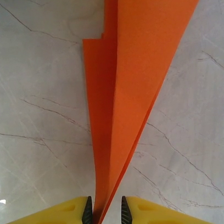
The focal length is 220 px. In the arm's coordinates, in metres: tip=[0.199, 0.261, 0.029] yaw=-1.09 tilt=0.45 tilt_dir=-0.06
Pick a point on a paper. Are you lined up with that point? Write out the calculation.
Paper: at (133, 76)
Where the gripper would land: (104, 203)
Error right in the image ≈ 0.016 m
Error up in the image ≈ 0.058 m
Image right, in the arm's axes = (cos(yaw), sin(yaw)) = (cos(-1.09), sin(-1.09)) = (0.462, -0.887)
Image up, in the arm's axes = (-sin(yaw), cos(yaw)) = (0.887, 0.462)
Move = error right × image right + error up × image up = 0.016 × (0.462, -0.887) + 0.058 × (0.887, 0.462) = (0.059, 0.013) m
New position = tip + move = (0.199, 0.261) + (0.059, 0.013) = (0.258, 0.274) m
Length of the move = √(0.059² + 0.013²) = 0.060 m
Lined up (within 0.02 m)? 0.060 ≥ 0.02, so no
